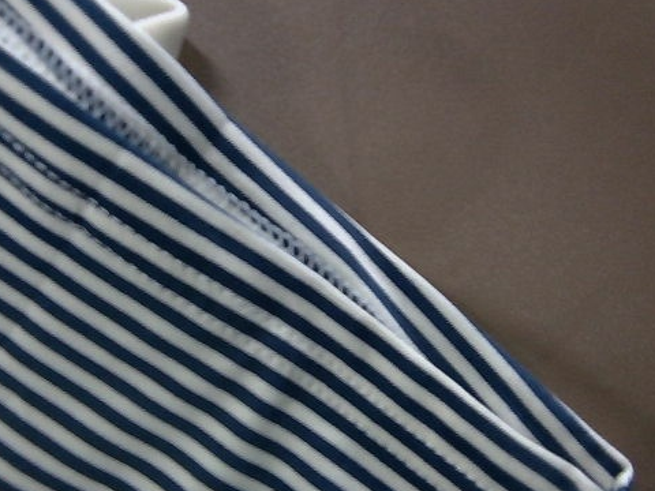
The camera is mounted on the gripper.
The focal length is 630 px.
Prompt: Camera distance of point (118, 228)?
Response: 0.127m

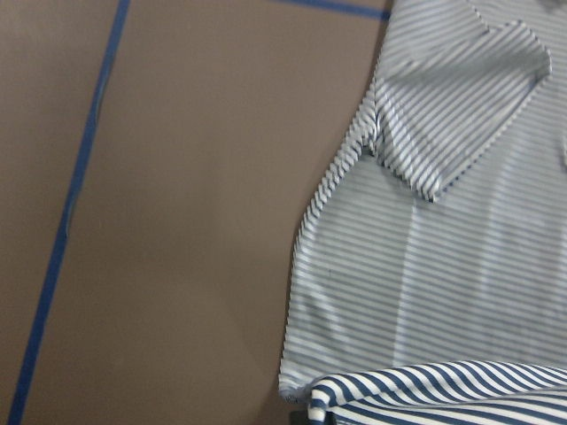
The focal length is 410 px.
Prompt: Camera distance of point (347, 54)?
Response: 0.360m

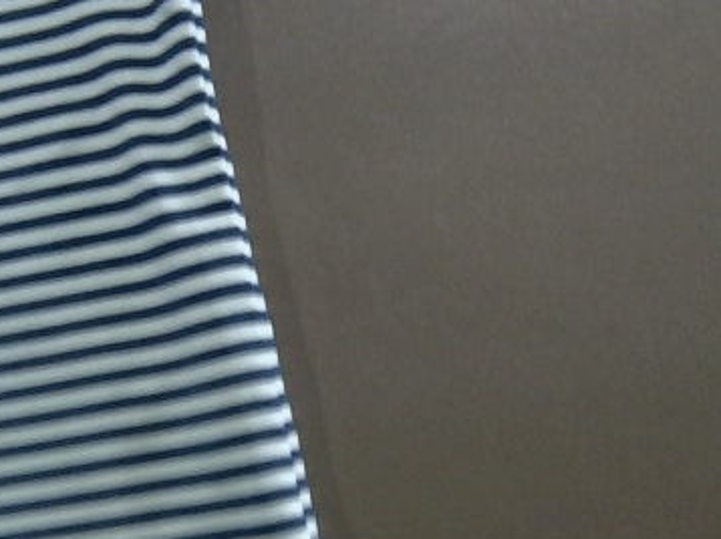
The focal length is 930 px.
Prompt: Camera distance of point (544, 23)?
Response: 0.210m

